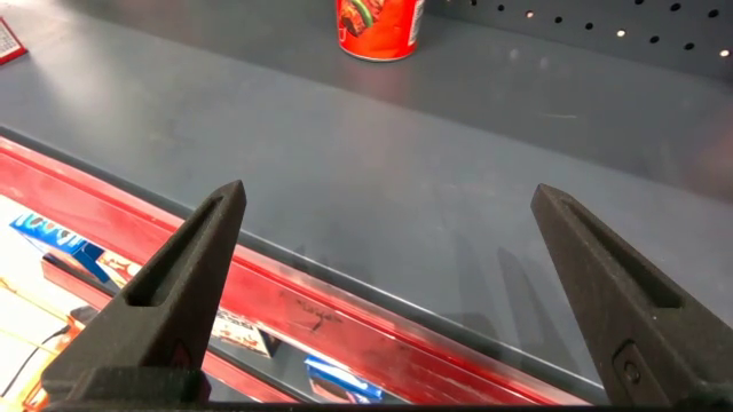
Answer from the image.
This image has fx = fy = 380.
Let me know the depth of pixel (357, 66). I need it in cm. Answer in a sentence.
The distance between the lens and pixel (357, 66) is 33.5 centimetres.
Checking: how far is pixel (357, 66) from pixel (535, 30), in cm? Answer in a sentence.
Pixel (535, 30) lies at a distance from pixel (357, 66) of about 20.9 centimetres.
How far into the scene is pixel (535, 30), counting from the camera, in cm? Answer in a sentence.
From where the picture was taken, pixel (535, 30) is about 39.9 centimetres away.
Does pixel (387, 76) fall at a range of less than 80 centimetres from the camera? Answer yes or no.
Yes.
